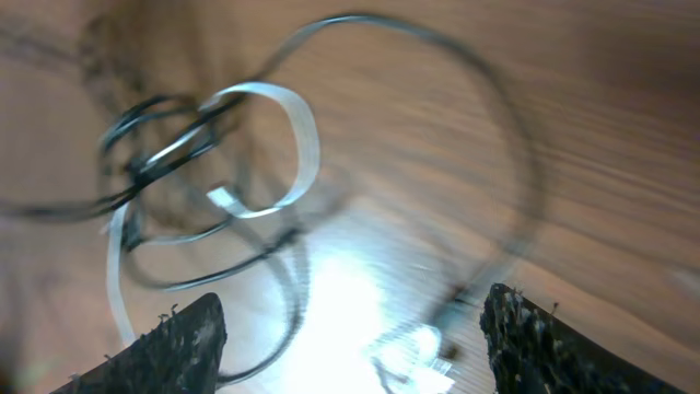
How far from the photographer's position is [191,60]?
290 millimetres

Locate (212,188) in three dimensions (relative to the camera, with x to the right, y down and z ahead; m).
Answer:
(-0.110, -0.005, 0.291)

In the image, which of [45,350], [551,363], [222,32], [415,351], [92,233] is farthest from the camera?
[45,350]

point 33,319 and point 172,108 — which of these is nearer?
point 172,108

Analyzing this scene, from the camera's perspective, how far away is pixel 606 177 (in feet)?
0.647

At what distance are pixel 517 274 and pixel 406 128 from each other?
115 mm

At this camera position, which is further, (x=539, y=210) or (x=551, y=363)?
(x=539, y=210)

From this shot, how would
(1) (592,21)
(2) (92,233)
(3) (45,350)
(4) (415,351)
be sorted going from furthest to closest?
(3) (45,350)
(2) (92,233)
(4) (415,351)
(1) (592,21)

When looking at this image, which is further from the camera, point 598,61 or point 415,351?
point 415,351

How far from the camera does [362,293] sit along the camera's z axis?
0.828 ft

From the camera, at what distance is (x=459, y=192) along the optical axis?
0.738 feet

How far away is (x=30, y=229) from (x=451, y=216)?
0.437m

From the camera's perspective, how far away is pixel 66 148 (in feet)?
1.153

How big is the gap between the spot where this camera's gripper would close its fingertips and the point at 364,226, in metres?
0.155

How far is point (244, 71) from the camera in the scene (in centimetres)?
27.4

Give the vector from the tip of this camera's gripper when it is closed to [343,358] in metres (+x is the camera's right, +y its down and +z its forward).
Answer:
(-0.002, 0.085, 0.166)

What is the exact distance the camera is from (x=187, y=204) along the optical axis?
0.302 metres

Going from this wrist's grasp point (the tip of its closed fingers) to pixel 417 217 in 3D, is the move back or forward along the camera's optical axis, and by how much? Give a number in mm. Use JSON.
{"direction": "forward", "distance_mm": 141}

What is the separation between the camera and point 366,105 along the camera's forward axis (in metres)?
0.242

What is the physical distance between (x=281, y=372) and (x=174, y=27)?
0.296m

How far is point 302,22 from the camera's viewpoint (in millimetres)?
254

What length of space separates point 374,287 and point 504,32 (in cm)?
18.2

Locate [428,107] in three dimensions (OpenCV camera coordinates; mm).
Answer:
(52, -56, 228)

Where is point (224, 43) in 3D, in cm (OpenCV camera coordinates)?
(-9.6, -12.0, 27.8)

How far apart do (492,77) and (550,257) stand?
11.4cm

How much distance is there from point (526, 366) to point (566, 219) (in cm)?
15.7

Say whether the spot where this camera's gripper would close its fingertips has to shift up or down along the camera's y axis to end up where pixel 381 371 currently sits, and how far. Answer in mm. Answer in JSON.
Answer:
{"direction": "down", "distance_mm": 90}
